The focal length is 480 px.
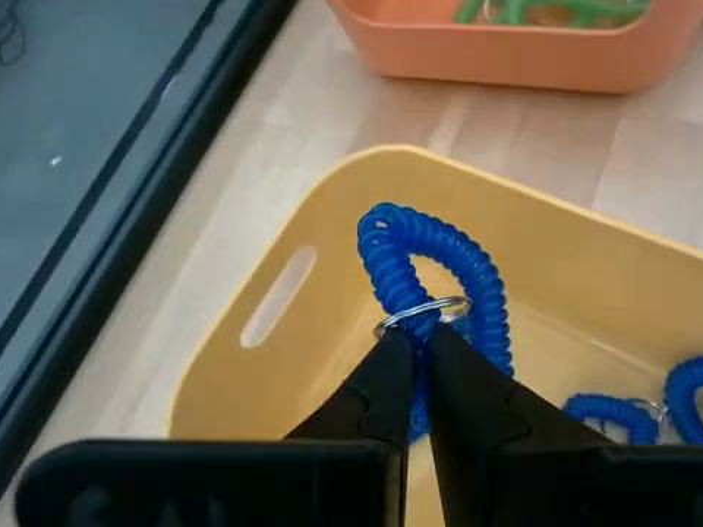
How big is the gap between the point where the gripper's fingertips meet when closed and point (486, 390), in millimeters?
36

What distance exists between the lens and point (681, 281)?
0.474 feet

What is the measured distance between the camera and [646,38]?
20.4 cm

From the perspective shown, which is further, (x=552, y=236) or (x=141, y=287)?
(x=141, y=287)

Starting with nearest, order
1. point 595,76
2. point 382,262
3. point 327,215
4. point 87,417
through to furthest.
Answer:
point 382,262
point 327,215
point 595,76
point 87,417

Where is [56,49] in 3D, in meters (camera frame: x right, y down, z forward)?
(-1.288, -0.938, 2.124)

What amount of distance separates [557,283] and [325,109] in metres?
0.193

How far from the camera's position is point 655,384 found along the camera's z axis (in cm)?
18.4

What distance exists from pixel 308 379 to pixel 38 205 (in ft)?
6.125

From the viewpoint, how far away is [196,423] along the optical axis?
176 mm

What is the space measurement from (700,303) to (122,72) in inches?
85.09

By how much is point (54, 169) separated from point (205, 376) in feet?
6.378

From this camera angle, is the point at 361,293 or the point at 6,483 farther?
the point at 6,483

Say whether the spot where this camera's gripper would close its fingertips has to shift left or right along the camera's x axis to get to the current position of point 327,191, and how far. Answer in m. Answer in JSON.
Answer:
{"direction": "left", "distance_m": 0.025}

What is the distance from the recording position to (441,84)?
0.954 ft

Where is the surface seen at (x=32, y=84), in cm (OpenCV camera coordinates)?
(-134.9, -76.0, 206.3)

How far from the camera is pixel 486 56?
0.246 metres

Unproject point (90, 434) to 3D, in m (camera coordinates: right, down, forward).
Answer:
(-0.150, 0.098, 0.276)

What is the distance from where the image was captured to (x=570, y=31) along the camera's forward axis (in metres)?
0.214

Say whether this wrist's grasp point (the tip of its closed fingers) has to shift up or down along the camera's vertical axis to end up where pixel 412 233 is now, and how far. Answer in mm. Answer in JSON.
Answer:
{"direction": "up", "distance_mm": 28}

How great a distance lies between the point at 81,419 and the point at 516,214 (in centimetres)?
27.0

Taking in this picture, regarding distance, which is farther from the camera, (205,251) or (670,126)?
(205,251)

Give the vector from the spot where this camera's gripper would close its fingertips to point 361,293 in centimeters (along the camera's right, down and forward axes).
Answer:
(-1.0, -0.5, 12.7)

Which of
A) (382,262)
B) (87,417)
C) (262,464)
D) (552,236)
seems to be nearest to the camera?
(262,464)

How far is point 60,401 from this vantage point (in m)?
0.295

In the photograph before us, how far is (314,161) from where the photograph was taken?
0.972 feet

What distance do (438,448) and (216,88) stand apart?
0.310 meters
